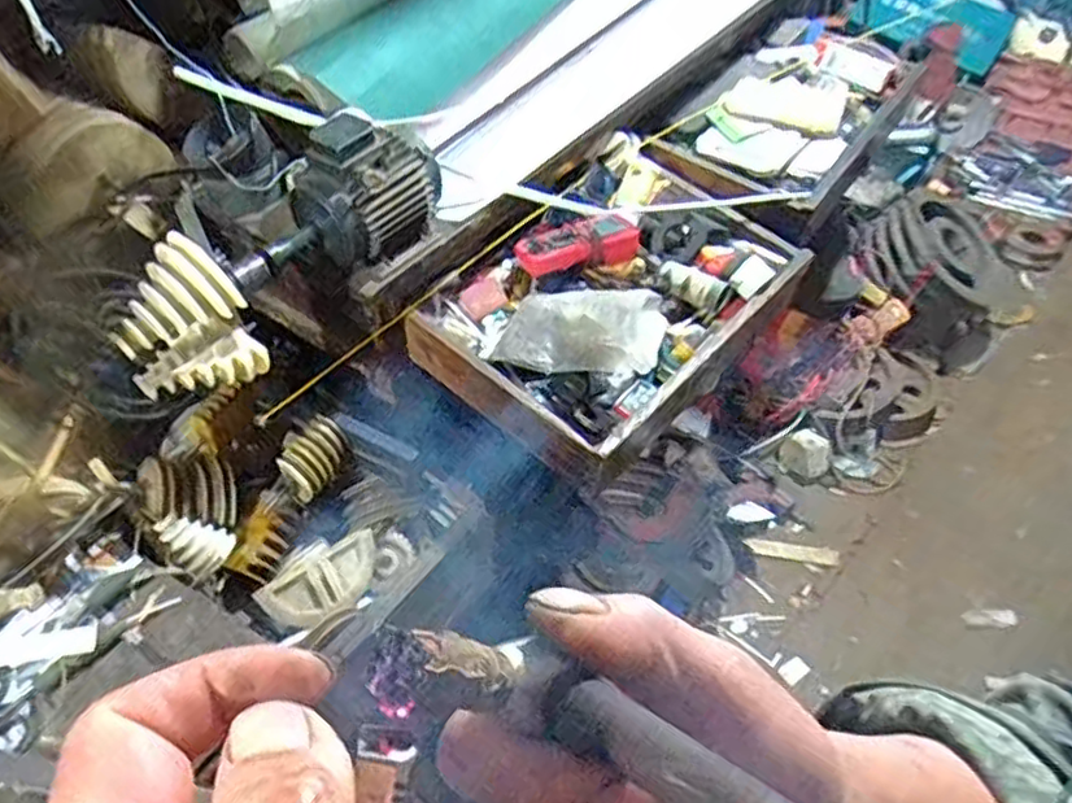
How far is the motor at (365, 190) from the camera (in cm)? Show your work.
Opposite edges: (392, 130), (337, 266)
True size: about 18.4 cm
Size in the image = sqrt((392 - 337)^2 + (266 - 130)^2) = 147 px
Focal length: about 790 px
Depth = focal length * true size / size in the image = 790 * 18.4 / 147 = 98.9 cm
